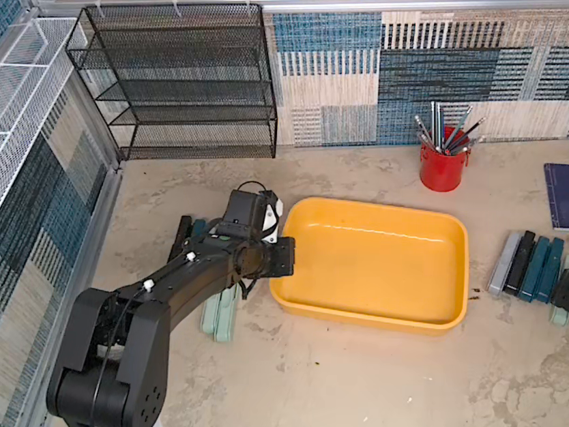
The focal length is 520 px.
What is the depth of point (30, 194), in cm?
94.2
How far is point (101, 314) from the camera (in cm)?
49.6
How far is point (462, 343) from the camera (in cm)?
93.6
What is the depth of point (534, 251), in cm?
101.5
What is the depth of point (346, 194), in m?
1.150
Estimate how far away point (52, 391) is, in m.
0.483
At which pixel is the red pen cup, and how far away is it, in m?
(440, 171), 1.115 m
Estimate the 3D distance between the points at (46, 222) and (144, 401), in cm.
65.8
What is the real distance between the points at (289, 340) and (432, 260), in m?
0.319
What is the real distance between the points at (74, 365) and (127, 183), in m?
0.763
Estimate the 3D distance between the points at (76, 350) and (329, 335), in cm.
51.8
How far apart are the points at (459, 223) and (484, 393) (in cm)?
31.1
